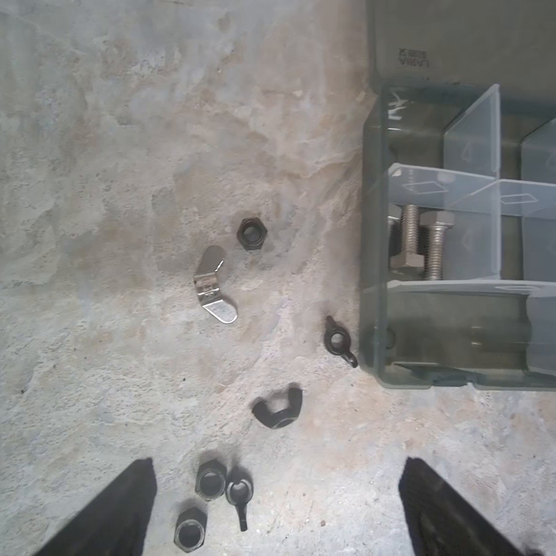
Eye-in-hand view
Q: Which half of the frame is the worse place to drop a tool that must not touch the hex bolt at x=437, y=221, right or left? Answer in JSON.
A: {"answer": "right"}
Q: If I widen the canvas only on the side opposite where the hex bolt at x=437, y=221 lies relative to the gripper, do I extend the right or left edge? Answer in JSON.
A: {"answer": "left"}
